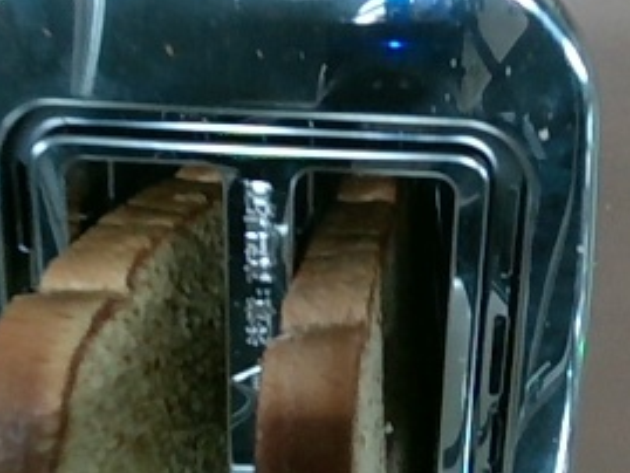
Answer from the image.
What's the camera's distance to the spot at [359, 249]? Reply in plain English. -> I'd say 21.1 centimetres.
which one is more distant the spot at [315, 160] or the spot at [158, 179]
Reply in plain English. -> Looks like the spot at [158, 179].
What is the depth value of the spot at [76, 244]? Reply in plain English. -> Looks like 21.2 centimetres.
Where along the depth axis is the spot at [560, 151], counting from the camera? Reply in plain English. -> Close to 19.4 centimetres.
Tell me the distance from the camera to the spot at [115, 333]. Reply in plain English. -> Maybe 20.0 centimetres.
